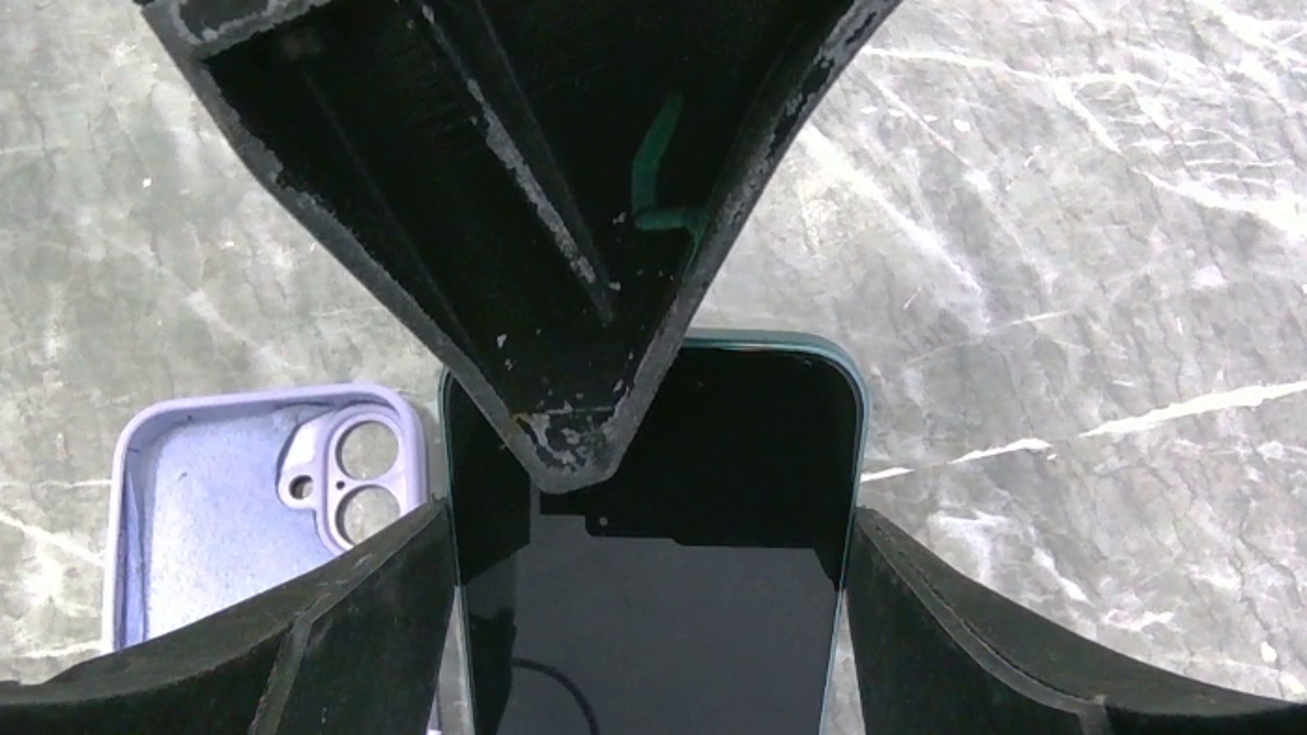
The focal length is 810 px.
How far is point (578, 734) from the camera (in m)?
0.157
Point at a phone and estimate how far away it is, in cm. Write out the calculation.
Location: (653, 580)
Edges: (466, 608), (838, 605)
Apparent size = √((838 - 466)² + (608 - 605)²) = 372 px
Actual size ≈ 6.9 cm
Distance from the camera = focal length · actual size / apparent size = 810 · 6.9 / 372 = 15.0 cm
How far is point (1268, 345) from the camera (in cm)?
24.0
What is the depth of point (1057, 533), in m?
0.223
